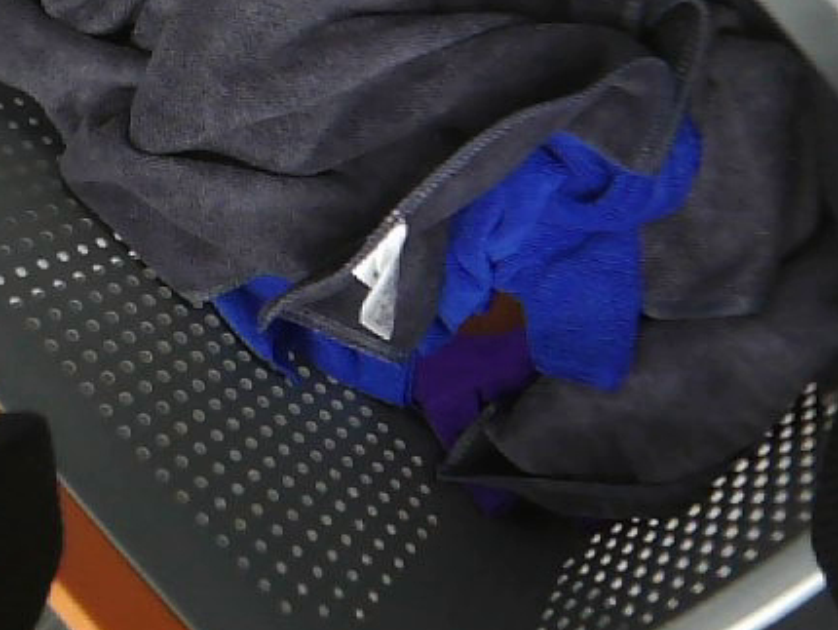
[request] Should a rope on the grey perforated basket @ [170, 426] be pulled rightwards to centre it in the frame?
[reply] yes
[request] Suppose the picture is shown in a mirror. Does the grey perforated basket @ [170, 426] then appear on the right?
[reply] yes
